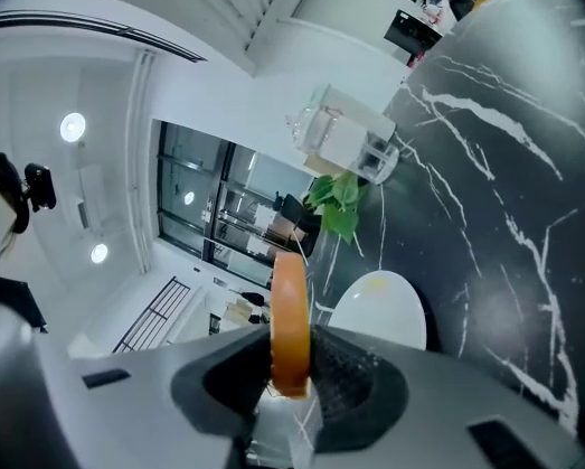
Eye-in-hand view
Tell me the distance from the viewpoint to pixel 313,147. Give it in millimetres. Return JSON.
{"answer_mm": 268}
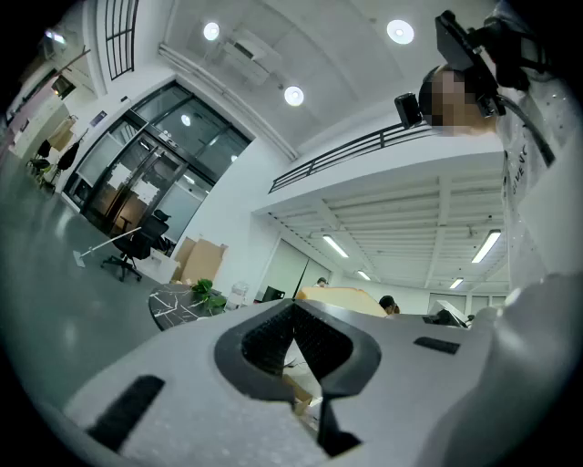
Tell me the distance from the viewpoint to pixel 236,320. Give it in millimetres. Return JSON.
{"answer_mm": 72}
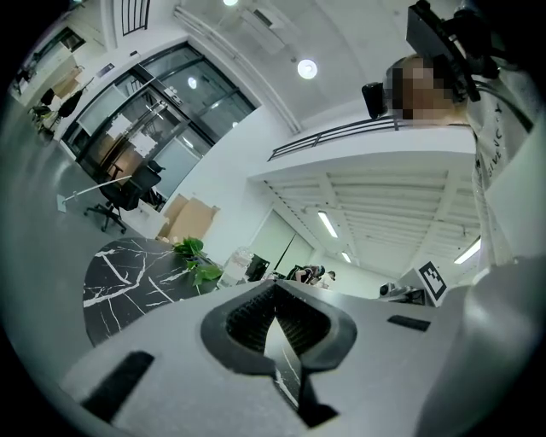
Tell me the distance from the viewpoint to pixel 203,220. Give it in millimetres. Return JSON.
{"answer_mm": 2713}
